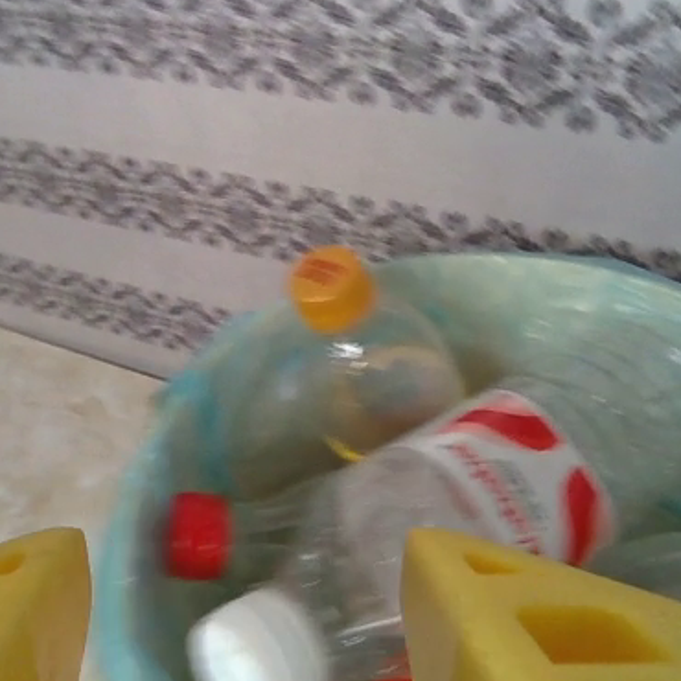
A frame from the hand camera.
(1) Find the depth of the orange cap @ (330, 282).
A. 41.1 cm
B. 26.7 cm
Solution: B
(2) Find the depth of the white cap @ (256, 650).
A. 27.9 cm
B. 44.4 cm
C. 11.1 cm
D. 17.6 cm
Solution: D
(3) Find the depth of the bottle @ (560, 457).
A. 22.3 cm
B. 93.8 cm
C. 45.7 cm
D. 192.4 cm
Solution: A
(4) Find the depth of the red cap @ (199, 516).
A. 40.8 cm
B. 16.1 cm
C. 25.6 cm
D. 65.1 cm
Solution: C
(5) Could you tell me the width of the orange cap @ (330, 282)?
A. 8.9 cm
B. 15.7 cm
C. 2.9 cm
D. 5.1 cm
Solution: C
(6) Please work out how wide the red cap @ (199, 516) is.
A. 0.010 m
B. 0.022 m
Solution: B
